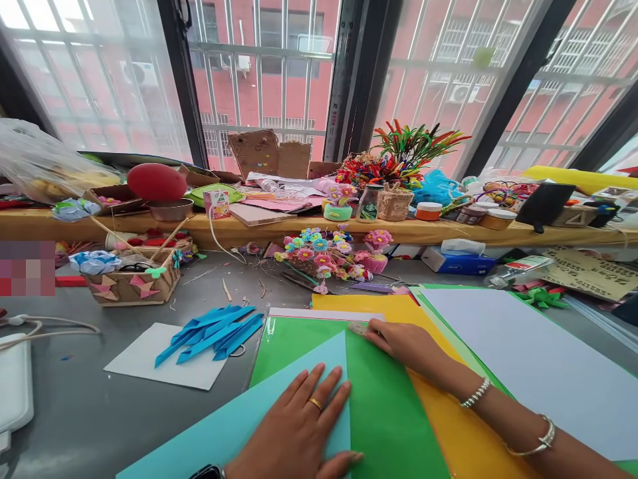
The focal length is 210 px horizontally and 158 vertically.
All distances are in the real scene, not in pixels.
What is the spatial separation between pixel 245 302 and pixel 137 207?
459mm

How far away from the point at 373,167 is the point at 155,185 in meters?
0.693

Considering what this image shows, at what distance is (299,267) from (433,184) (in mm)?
568

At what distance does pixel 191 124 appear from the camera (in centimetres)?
86.4

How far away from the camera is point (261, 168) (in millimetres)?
1005

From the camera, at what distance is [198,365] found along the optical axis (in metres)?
0.277

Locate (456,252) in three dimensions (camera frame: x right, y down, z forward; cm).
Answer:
(36.5, 4.5, 58.7)

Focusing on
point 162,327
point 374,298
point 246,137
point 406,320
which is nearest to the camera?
point 162,327

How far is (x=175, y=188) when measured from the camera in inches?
18.32

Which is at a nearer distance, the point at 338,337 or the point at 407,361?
the point at 407,361

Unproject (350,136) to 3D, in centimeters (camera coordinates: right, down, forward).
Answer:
(14.0, -62.4, 95.6)

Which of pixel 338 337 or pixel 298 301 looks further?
pixel 298 301

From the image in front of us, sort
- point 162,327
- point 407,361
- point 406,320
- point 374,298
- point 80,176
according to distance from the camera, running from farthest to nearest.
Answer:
1. point 80,176
2. point 374,298
3. point 406,320
4. point 162,327
5. point 407,361

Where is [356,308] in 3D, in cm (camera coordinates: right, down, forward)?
(7.0, 17.5, 40.9)

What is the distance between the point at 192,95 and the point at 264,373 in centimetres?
124.7

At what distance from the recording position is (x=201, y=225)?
20.26 inches

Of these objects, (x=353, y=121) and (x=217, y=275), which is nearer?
(x=217, y=275)

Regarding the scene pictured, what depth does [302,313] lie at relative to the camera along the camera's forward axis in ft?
1.261

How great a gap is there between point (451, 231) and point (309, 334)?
481 mm

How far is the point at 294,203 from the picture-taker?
0.652 metres

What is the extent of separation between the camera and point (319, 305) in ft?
1.330

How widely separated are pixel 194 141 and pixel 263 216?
2.567ft

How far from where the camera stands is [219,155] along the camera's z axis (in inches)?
40.85
